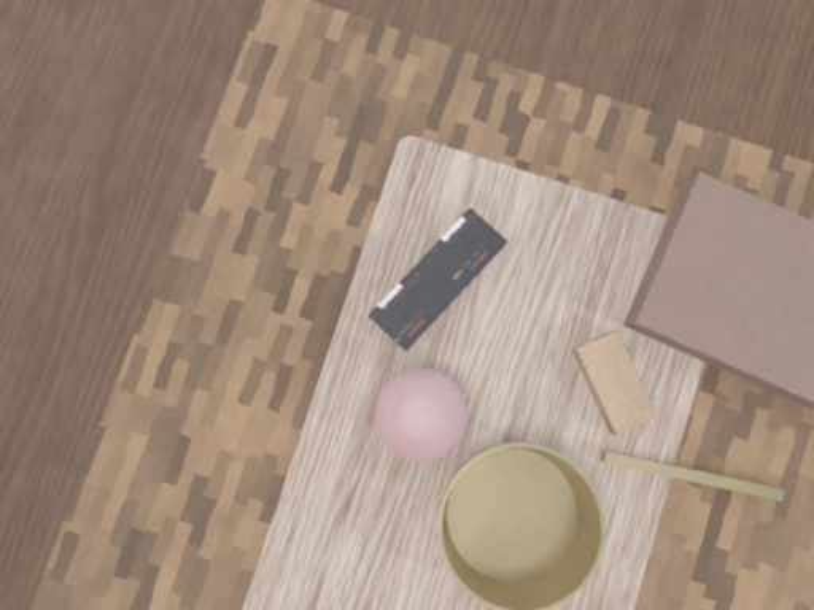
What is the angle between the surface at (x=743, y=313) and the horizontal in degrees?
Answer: 0 degrees.
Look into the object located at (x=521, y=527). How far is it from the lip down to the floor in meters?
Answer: 0.04 m.
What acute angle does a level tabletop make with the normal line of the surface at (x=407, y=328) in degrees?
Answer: 90 degrees.
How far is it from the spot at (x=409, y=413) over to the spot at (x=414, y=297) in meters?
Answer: 0.10 m.
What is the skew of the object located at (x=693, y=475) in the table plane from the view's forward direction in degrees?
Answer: 78 degrees.
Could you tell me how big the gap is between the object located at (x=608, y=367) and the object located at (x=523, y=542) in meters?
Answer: 0.04 m.
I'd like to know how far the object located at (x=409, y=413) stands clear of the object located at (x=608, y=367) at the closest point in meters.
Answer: 0.10 m.
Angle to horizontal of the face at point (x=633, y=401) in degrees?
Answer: 0 degrees.
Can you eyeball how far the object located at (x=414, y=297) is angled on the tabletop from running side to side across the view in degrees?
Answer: 47 degrees.
